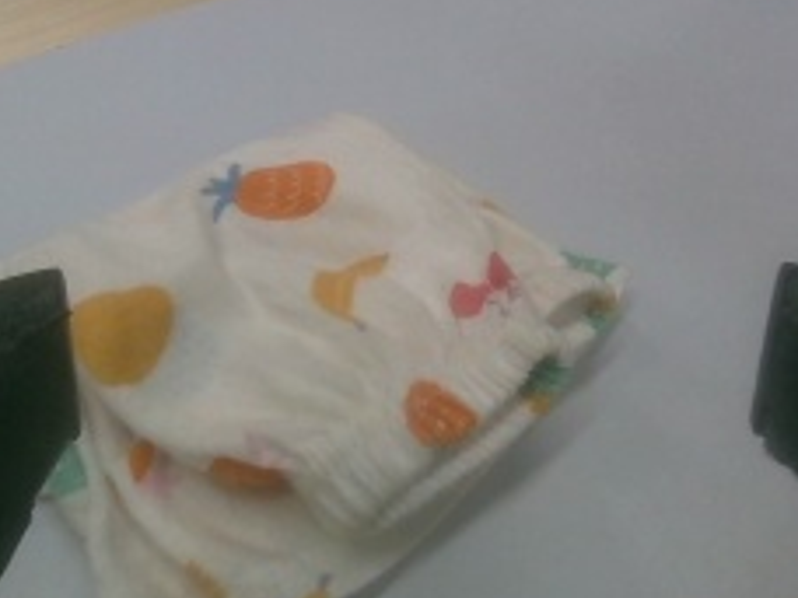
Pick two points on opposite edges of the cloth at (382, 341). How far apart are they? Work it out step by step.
Real span: about 15.8 cm
Opposite edges: (59, 497), (564, 254)
Apparent span = sqrt((564 - 59)^2 + (497 - 254)^2) = 560 px
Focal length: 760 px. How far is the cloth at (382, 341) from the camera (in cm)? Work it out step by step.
Distance from the camera = focal length * real span / apparent span = 760 * 15.8 / 560 = 21.4 cm
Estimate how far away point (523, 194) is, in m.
0.277
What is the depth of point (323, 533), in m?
0.176
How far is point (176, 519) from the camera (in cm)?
18.2
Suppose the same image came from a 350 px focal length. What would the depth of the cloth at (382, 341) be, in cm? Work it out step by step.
Distance from the camera = focal length * real span / apparent span = 350 * 15.8 / 560 = 9.9 cm
